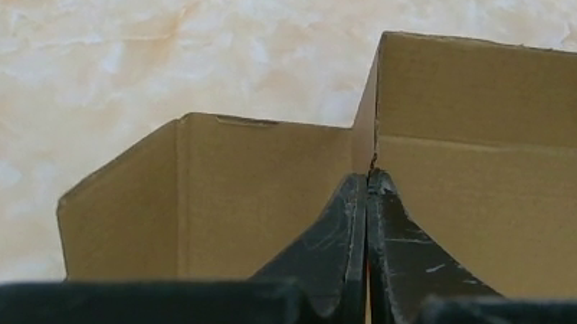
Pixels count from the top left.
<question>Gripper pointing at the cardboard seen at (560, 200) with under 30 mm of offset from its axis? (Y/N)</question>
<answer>N</answer>
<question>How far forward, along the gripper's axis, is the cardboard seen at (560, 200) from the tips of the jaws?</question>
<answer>Around 21 mm</answer>
